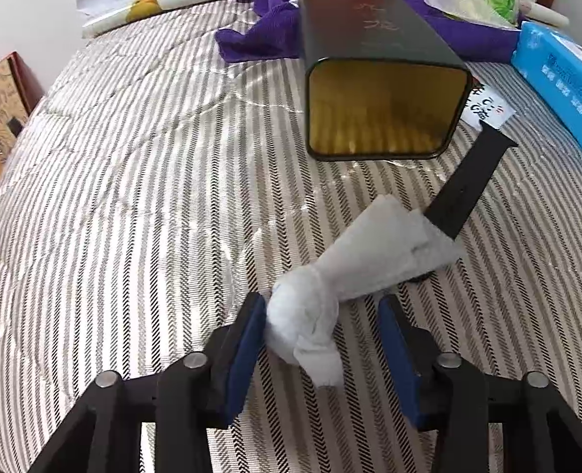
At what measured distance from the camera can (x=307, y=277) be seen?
0.111m

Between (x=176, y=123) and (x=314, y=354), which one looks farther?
(x=176, y=123)

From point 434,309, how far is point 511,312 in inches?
1.66

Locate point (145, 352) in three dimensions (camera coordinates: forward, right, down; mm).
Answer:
(119, -65, 51)

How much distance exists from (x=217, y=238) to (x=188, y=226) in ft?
0.058

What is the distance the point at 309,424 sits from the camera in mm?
103

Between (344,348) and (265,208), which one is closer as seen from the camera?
(344,348)

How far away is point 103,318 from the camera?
0.127 meters

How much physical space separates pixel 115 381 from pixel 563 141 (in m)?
0.308

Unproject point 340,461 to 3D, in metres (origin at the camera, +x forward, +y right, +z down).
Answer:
(0.094, 0.016, 0.087)

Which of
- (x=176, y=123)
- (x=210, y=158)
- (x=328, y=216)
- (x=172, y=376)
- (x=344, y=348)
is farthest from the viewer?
(x=176, y=123)

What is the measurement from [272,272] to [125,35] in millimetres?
385

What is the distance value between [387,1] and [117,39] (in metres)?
0.343

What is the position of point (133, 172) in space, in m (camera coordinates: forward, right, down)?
(0.170, -0.098, -0.038)

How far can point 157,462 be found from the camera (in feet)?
0.151

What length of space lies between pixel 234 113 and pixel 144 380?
0.169 metres

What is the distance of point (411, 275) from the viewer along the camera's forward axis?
12.6 centimetres

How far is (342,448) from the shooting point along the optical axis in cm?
9.7

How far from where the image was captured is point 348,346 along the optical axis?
11.7 cm

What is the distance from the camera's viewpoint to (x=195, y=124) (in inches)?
7.43

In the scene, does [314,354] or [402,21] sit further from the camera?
[402,21]

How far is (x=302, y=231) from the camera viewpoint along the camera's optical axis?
5.65 inches

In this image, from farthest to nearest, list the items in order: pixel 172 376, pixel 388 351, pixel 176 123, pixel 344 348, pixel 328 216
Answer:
pixel 176 123, pixel 328 216, pixel 344 348, pixel 388 351, pixel 172 376
